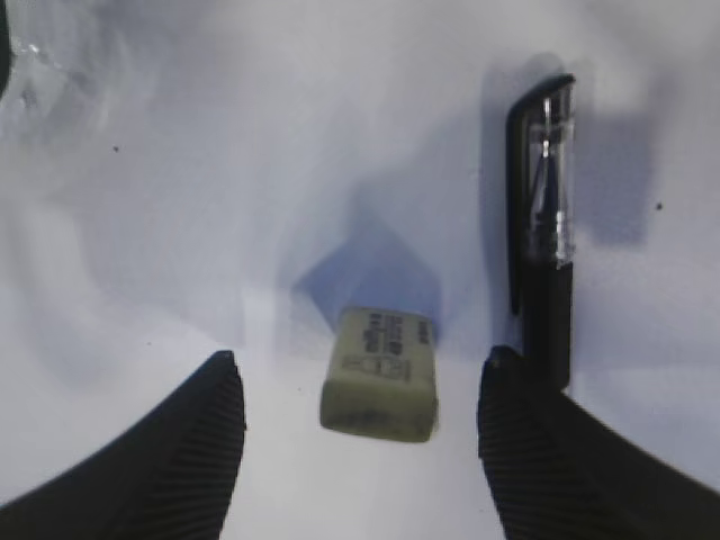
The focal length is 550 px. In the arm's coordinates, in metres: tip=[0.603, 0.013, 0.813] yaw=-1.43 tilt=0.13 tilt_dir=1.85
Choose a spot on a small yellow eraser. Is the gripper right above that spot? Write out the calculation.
Small yellow eraser: at (378, 390)
Spot straight below the gripper: (356, 364)
Offset right in the picture ≈ 0.006 m
Offset up in the picture ≈ 0.006 m (measured parallel to the ground, though from here the point appears below the landing spot)
Picture right, in the arm's axes = (cos(yaw), sin(yaw)) = (cos(-1.43), sin(-1.43)) = (0.140, -0.990)
Picture up, in the arm's axes = (-sin(yaw), cos(yaw)) = (0.990, 0.140)
Move = offset right × picture right + offset up × picture up = 0.006 × (0.140, -0.990) + 0.006 × (0.990, 0.140) = (0.007, -0.005) m
New position = tip + move = (0.603, 0.013) + (0.007, -0.005) = (0.610, 0.008) m
Length of the move = √(0.007² + (-0.005)²) = 0.009 m
Lined up (within 0.02 m)? 0.009 < 0.02, so yes
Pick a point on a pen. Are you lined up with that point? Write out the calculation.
Pen: at (541, 248)
Spot straight below the gripper: (356, 364)
Offset right in the picture ≈ 0.038 m
Offset up in the picture ≈ 0.026 m
Picture right, in the arm's axes = (cos(yaw), sin(yaw)) = (cos(-1.43), sin(-1.43)) = (0.140, -0.990)
Picture up, in the arm's axes = (-sin(yaw), cos(yaw)) = (0.990, 0.140)
Move = offset right × picture right + offset up × picture up = 0.038 × (0.140, -0.990) + 0.026 × (0.990, 0.140) = (0.031, -0.034) m
New position = tip + move = (0.603, 0.013) + (0.031, -0.034) = (0.634, -0.021) m
Length of the move = √(0.031² + (-0.034)²) = 0.046 m
Lined up (within 0.02 m)? 0.046 ≥ 0.02, so no
